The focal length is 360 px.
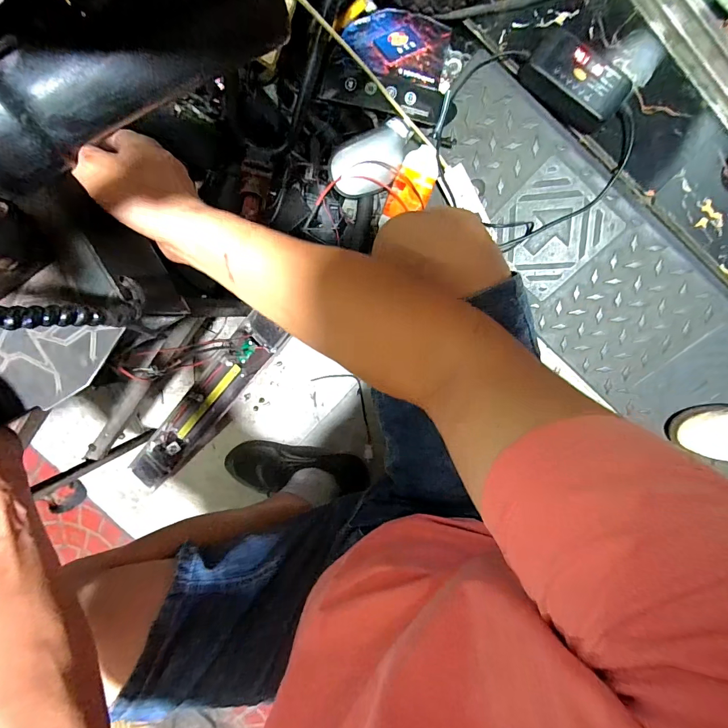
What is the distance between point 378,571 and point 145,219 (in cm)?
35.2

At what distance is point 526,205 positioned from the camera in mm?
646

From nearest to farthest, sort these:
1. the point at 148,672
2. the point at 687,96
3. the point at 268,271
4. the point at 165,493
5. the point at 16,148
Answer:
the point at 16,148
the point at 268,271
the point at 148,672
the point at 687,96
the point at 165,493

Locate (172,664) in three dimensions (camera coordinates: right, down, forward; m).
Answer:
(-0.199, 0.312, 0.377)

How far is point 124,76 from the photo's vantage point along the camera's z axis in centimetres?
14.6

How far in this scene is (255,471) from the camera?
2.358 ft

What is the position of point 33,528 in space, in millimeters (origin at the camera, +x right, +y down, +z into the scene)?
(-260, 129, 285)

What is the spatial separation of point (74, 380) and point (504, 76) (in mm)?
751

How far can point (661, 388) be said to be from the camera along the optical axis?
2.248 ft

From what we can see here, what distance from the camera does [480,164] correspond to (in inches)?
25.40

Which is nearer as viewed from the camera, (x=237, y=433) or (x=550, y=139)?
(x=550, y=139)

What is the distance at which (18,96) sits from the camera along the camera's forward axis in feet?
0.43

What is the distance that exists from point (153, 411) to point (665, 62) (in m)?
1.13

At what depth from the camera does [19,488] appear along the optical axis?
0.28m

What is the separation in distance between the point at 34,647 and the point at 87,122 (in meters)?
0.33

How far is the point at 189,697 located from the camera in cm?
38.1

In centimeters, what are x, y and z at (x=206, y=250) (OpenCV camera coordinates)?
(-12.3, -8.9, 28.4)

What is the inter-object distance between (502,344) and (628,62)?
0.69 meters

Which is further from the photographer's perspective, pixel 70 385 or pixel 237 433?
pixel 237 433

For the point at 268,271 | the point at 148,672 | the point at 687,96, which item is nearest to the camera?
the point at 268,271

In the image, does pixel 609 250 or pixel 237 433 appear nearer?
pixel 609 250

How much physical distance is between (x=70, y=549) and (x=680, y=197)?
1444 mm

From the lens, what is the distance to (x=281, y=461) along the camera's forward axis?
2.259 feet
